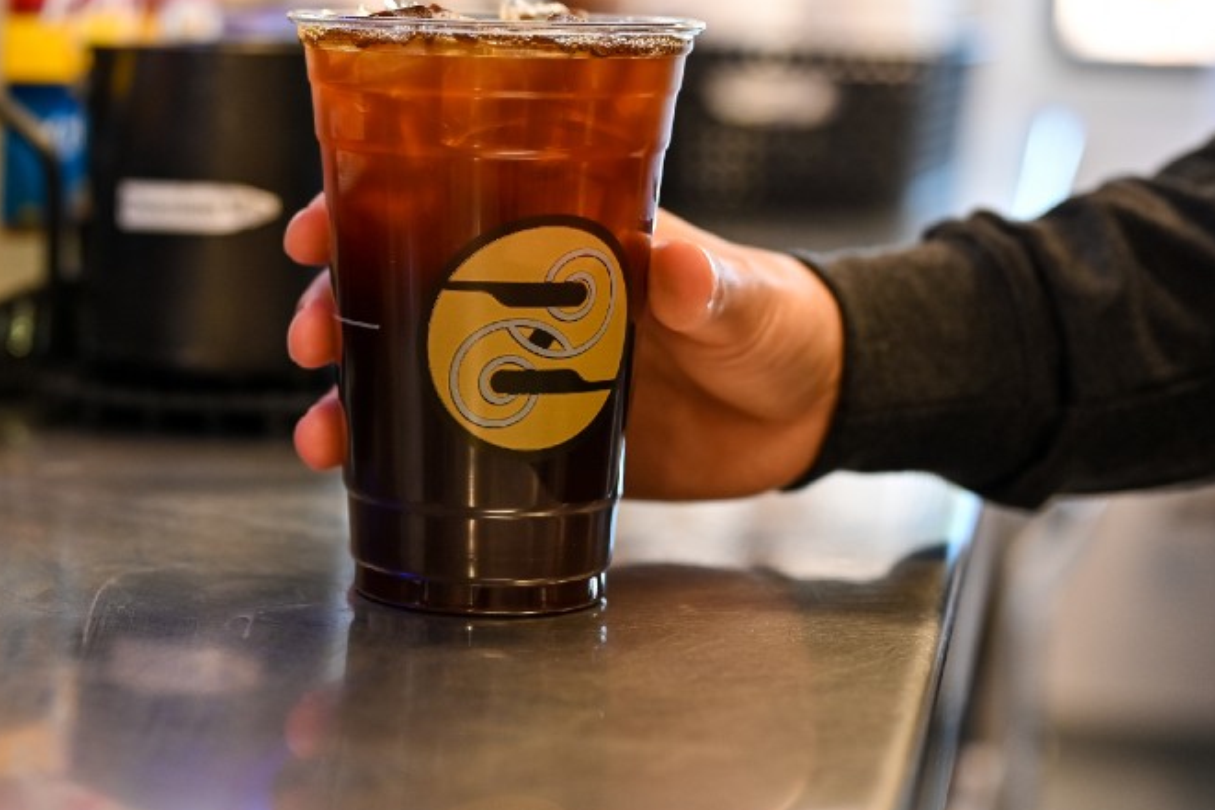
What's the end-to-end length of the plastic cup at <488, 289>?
14.5 centimetres
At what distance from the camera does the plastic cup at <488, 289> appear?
83.9 centimetres
